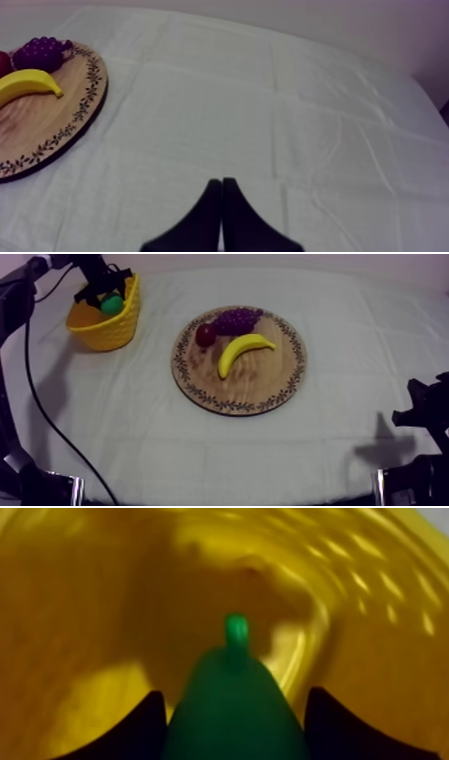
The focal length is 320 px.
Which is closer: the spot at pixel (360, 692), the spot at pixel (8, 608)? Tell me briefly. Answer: Pretty sure it's the spot at pixel (8, 608).
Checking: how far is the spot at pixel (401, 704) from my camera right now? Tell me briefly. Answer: I'd estimate 5.1in.
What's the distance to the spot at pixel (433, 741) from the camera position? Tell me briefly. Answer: I'd say 4.1in.
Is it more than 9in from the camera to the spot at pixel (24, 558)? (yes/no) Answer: No
